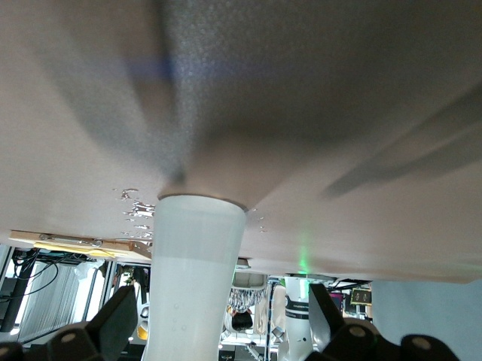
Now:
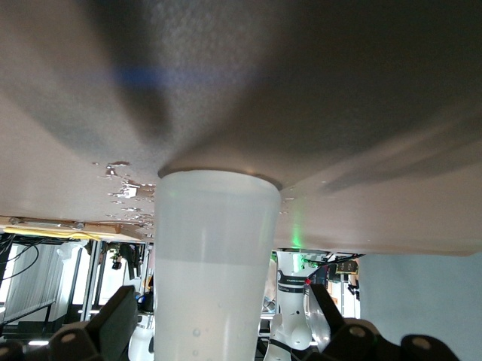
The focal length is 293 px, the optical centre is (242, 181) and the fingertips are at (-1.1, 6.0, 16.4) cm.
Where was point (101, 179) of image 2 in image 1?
[118, 200]
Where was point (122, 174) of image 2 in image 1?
[133, 197]
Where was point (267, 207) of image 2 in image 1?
[233, 223]
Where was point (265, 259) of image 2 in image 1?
[230, 268]
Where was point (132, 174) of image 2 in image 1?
[140, 197]
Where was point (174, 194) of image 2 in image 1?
[167, 212]
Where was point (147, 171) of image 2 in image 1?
[151, 195]
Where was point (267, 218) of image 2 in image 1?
[233, 232]
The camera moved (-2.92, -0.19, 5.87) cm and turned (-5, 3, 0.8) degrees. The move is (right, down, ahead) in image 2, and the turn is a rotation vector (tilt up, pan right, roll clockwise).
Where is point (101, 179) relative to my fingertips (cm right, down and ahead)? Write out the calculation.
Match in image 1: (118, 200)
Lens distortion: small
Corrected for the turn = (118, 200) rotated by (5, -3, -0.8) degrees = (100, 176)
Shift in y = 176 - 179 = -3 px, too small to triangulate
Depth ~ 17.5 cm
Right of the camera = (x - centre x) * depth / focal length = (101 - 242) * 17.5 / 293 = -8.4 cm
Down from the camera = (y - centre y) * depth / focal length = (179 - 181) * 17.5 / 293 = -0.1 cm
Offset = (right, down, depth) - fingertips = (-8.4, -0.1, 17.5) - (-1.1, 6.0, 16.4) = (-7.3, -6.1, 1.1) cm
Between the fingers? no
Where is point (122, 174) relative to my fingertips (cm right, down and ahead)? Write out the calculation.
Match in image 1: (133, 197)
Lens distortion: small
Corrected for the turn = (133, 197) rotated by (5, -3, -0.8) degrees = (115, 173)
Shift in x = 115 - 122 = -7 px, too small to triangulate
Depth ~ 16.1 cm
Right of the camera = (x - centre x) * depth / focal length = (122 - 242) * 16.1 / 293 = -6.6 cm
Down from the camera = (y - centre y) * depth / focal length = (174 - 181) * 16.1 / 293 = -0.4 cm
Offset = (right, down, depth) - fingertips = (-6.6, -0.4, 16.1) - (-1.1, 6.0, 16.4) = (-5.5, -6.4, -0.3) cm
Between the fingers? no
